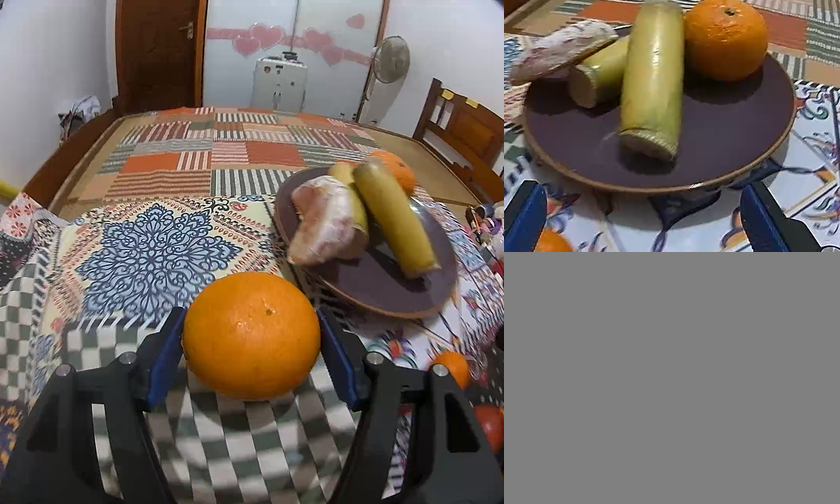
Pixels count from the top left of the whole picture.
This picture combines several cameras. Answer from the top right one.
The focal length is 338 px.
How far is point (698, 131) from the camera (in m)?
0.218
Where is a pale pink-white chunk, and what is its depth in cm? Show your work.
Pixel: (564, 51)
Edge pixels: (551, 33), (567, 67)
Span in the image = sqrt((567 - 551)^2 + (67 - 33)^2) = 38 px
Physical span: about 2.6 cm
Depth = focal length * physical span / span in the image = 338 * 2.6 / 38 = 23.1 cm
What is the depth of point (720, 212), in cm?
18.0
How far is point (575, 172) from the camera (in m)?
0.180
